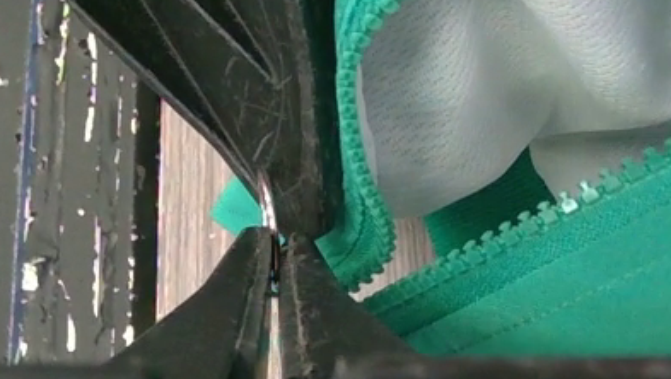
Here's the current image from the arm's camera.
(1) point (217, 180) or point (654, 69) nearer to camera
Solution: Point (654, 69) is closer to the camera.
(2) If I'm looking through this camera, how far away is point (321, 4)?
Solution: Point (321, 4) sits about 5.1 inches away.
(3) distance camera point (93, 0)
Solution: Depth: 5.9 inches.
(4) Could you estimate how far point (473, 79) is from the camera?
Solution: That's 5.3 inches.
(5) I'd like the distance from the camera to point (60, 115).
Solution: 12.2 inches, roughly.
